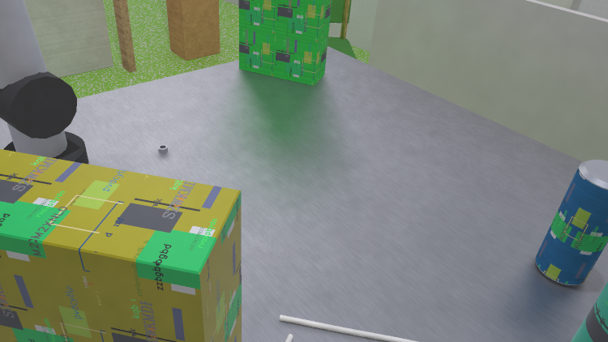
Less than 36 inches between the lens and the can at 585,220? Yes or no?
yes
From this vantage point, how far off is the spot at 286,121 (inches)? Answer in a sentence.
Along the camera's viewing axis, the spot at 286,121 is 30.3 inches out.
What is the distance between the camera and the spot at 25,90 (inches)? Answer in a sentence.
From where the picture was taken, the spot at 25,90 is about 20.1 inches away.
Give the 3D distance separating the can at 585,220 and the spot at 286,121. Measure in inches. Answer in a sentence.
Going straight from the can at 585,220 to the spot at 286,121 covers 17.7 inches.
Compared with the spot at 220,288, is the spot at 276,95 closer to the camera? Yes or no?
no
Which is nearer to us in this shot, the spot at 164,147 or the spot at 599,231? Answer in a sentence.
In this photo, of the spot at 164,147 and the spot at 599,231, the one closer to the camera is the spot at 599,231.
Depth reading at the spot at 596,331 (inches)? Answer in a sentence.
The spot at 596,331 sits 15.9 inches from the camera.
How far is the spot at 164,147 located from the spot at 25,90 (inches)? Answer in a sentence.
The estimated distance from the spot at 25,90 to the spot at 164,147 is 8.0 inches.
